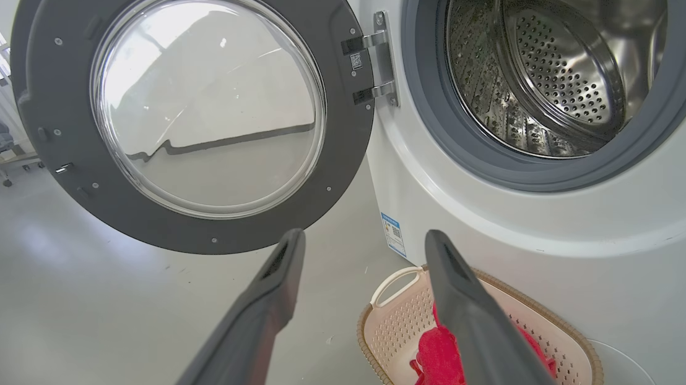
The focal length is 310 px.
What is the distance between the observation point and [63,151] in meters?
0.396

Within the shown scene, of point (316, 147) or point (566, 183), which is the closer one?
point (566, 183)

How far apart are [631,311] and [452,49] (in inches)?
17.53

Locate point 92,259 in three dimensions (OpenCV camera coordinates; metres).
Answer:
(-1.004, 0.270, 1.215)

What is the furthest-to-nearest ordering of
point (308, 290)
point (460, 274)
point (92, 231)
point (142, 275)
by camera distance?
point (92, 231)
point (142, 275)
point (308, 290)
point (460, 274)

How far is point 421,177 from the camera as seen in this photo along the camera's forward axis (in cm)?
54.8

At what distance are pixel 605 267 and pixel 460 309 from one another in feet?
1.194

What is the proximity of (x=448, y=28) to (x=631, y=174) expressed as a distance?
334 mm

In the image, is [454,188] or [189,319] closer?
[454,188]

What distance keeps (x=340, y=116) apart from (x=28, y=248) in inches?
71.78

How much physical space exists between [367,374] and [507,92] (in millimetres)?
693

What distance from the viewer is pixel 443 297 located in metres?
0.085

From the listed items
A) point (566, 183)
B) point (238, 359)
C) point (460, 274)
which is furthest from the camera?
point (566, 183)

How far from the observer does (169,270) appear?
102.7cm

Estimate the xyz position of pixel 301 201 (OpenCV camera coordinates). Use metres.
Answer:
(-0.074, 0.015, 0.533)

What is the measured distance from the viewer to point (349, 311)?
68.8 centimetres

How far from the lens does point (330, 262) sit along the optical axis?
0.848 metres

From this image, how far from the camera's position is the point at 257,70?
428 millimetres

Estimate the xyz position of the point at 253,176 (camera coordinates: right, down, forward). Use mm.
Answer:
(-140, -25, 484)

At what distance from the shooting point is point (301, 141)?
19.33 inches

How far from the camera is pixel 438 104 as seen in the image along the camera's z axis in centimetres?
49.0

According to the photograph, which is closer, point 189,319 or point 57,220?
point 189,319

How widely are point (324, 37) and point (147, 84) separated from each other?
0.799 feet
